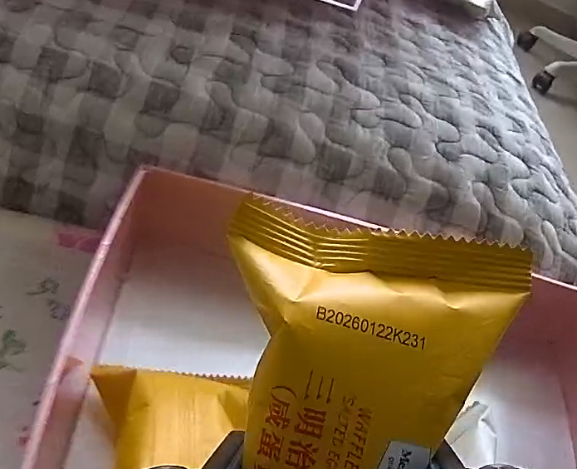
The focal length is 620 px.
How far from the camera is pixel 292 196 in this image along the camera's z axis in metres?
0.30

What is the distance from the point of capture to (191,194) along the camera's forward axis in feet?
0.93

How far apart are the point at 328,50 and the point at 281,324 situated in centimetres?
27.1

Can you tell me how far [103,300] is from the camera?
247mm

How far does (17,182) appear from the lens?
11.56 inches

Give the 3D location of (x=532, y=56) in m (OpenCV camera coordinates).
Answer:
(0.754, -0.577, 1.794)

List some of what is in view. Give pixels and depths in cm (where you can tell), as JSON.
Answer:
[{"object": "grey checked quilt", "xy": [87, 69], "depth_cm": 29.0}, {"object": "white wrapper", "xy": [472, 427]}, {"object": "upright yellow waffle sandwich packet", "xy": [369, 384], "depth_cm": 11.5}]

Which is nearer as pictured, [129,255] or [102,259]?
[102,259]

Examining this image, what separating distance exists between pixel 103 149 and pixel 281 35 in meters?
0.13

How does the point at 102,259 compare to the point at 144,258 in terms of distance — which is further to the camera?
the point at 144,258

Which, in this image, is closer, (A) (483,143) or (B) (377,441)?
(B) (377,441)

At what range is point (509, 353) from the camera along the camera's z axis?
1.040ft

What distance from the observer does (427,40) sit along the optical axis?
0.44m

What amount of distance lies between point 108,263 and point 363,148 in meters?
0.14

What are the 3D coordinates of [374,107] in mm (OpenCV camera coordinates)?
(46, -70, 332)

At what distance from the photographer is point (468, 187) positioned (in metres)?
0.32

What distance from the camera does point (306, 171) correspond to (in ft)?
1.00

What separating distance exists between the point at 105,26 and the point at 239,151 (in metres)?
0.10
